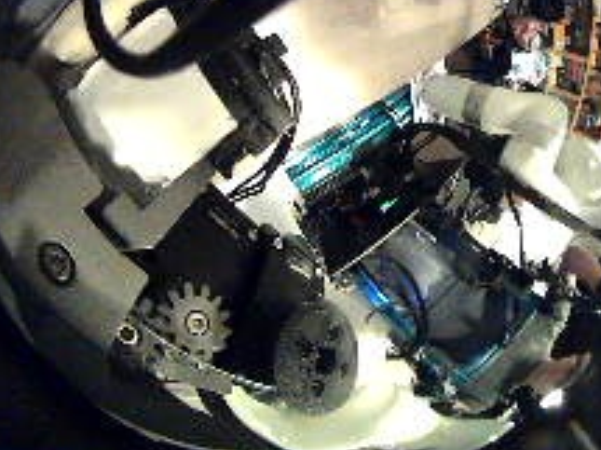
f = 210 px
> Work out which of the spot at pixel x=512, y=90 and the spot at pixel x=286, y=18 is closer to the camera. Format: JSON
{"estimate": "spot at pixel x=286, y=18"}
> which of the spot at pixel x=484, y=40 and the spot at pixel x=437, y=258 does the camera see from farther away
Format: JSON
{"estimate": "spot at pixel x=484, y=40"}
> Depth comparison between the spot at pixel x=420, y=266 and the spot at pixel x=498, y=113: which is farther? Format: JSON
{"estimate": "spot at pixel x=420, y=266"}
